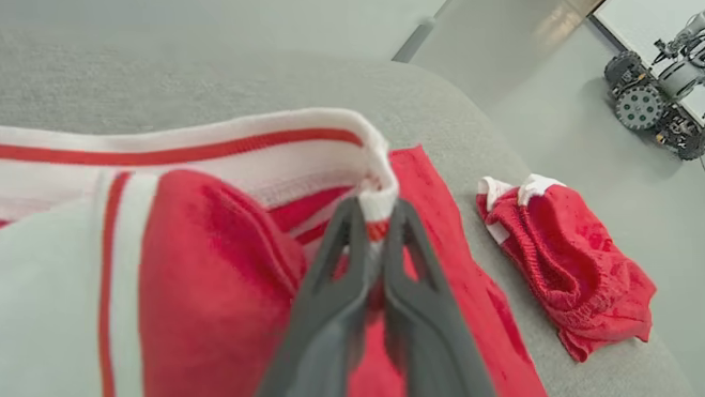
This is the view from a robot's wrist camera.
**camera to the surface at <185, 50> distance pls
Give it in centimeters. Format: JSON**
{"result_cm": 36.0}

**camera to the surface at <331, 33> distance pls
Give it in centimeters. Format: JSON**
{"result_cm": 97.7}

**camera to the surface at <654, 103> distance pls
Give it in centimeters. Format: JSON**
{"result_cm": 287.1}

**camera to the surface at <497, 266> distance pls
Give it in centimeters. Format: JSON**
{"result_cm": 39.4}

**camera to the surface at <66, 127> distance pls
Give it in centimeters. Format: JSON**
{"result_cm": 24.9}

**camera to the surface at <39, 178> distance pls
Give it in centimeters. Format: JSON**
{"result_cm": 21.6}

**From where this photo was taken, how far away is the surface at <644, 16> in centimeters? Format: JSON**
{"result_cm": 319.5}

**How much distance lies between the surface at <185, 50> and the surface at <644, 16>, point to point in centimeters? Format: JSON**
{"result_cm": 358.4}

